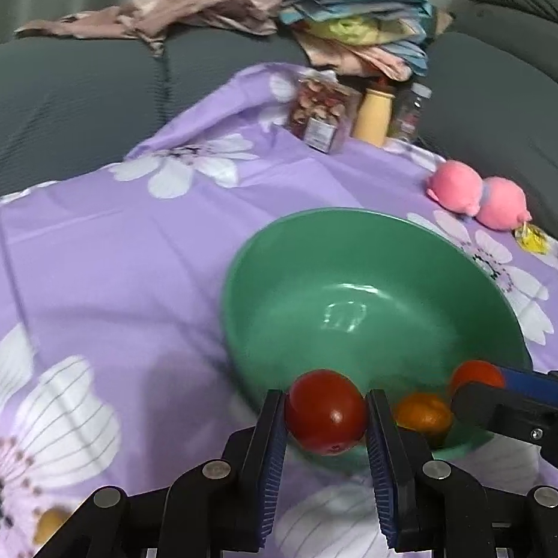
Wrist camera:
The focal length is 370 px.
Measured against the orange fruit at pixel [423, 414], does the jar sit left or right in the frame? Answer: Left.
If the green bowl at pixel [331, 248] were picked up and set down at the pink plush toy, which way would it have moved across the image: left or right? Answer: Right.
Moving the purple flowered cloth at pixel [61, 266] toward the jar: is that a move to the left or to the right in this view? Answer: Right.
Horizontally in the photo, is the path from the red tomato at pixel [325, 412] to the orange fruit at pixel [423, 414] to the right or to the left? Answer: Right.
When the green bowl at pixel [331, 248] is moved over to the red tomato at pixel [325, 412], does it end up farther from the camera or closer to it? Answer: Closer.
